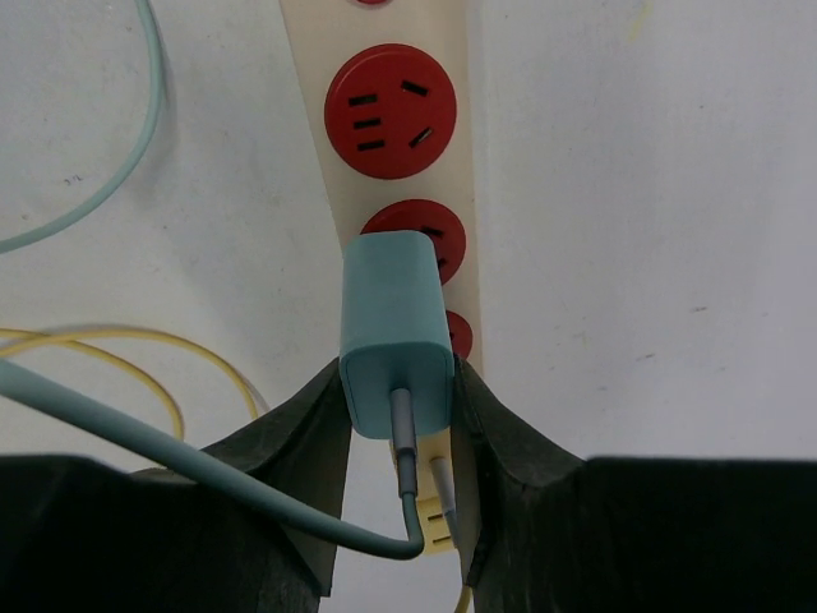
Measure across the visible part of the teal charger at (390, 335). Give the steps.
True span ≈ 2.6 cm
Edge pixels: (341, 335), (448, 335)
Apparent span = 448 - 341 = 107 px
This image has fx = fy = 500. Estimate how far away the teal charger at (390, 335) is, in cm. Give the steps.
Depth = focal length · true span / apparent span = 500 · 2.6 / 107 = 12.1 cm
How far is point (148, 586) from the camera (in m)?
0.040
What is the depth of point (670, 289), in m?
0.232
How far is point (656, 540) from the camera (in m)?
0.030
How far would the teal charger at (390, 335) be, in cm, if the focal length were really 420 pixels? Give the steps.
Depth = focal length · true span / apparent span = 420 · 2.6 / 107 = 10.2 cm
